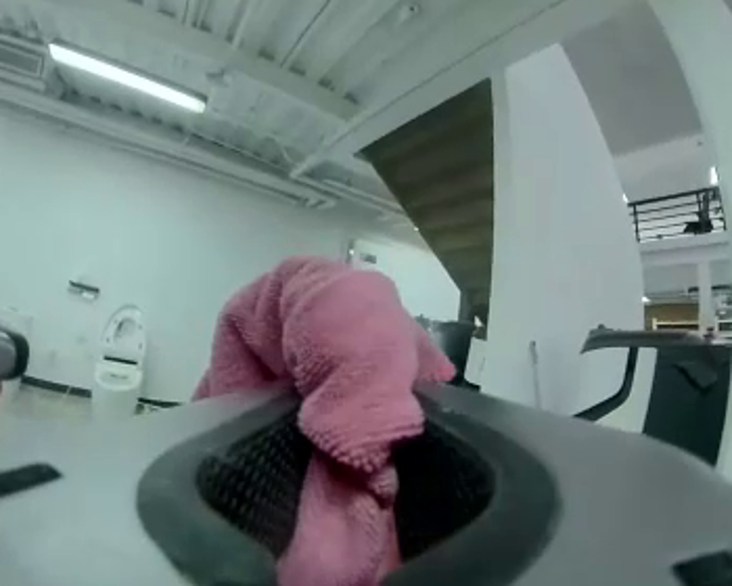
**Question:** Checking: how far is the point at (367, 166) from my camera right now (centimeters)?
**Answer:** ~273.7 centimeters

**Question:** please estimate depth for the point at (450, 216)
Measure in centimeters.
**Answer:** ~275.1 centimeters

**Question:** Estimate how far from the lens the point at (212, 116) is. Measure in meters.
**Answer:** ~2.467 meters

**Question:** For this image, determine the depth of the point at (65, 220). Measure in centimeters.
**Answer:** ~223.2 centimeters

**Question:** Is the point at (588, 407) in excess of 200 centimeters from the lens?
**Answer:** no

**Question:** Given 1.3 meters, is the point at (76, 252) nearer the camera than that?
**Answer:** no

